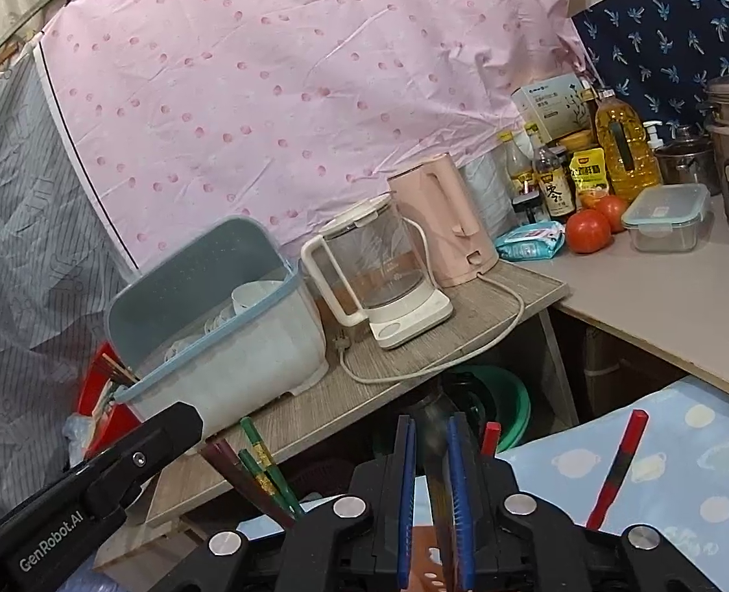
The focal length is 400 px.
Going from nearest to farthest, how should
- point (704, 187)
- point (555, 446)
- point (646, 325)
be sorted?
point (555, 446) → point (646, 325) → point (704, 187)

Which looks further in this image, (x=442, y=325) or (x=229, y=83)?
(x=229, y=83)

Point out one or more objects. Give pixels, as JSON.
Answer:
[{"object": "blurred dark chopstick", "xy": [442, 510]}]

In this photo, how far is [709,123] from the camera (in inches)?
16.57

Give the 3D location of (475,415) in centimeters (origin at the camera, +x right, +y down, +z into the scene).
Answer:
(21.7, 23.9, 75.5)

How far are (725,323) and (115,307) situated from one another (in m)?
0.995

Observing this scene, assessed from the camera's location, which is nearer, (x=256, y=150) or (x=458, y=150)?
(x=256, y=150)

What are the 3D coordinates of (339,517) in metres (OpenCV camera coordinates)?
(-0.006, 0.045, 0.073)

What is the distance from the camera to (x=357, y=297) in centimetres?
72.1

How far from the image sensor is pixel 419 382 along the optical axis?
0.561 meters

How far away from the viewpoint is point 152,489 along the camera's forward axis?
0.697 m

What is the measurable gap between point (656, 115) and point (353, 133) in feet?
2.621

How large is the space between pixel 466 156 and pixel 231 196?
1.823 feet

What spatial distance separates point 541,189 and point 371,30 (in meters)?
0.553

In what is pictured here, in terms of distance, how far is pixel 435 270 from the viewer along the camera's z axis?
0.766 meters

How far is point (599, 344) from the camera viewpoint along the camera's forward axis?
27.38 inches

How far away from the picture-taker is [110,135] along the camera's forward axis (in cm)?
72.6

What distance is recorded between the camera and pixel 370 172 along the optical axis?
87.4 centimetres
